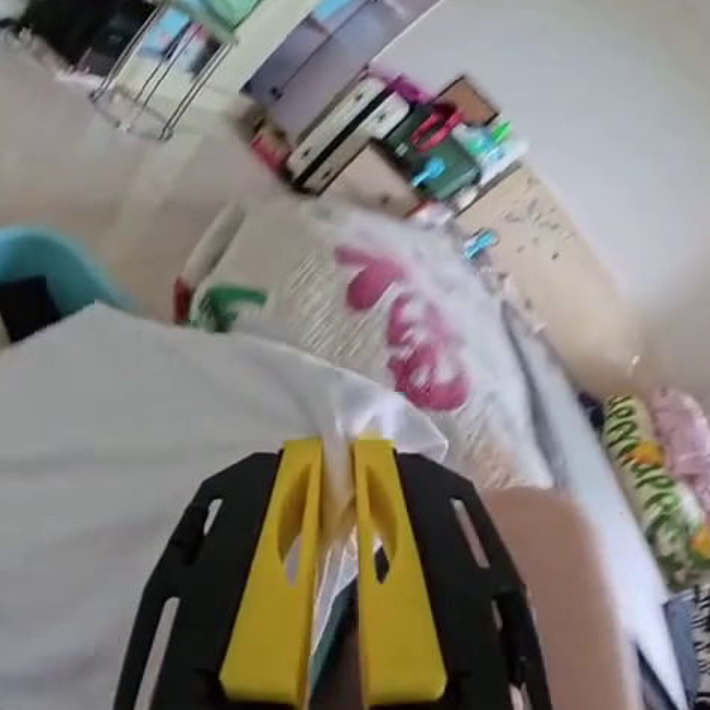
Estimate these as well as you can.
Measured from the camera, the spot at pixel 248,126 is 3.27 meters away.
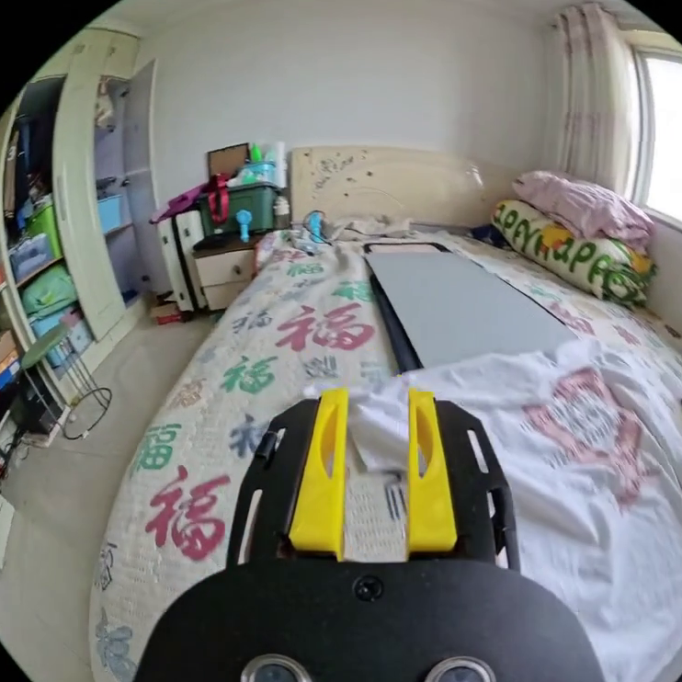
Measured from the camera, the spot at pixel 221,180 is 1.83 meters away.
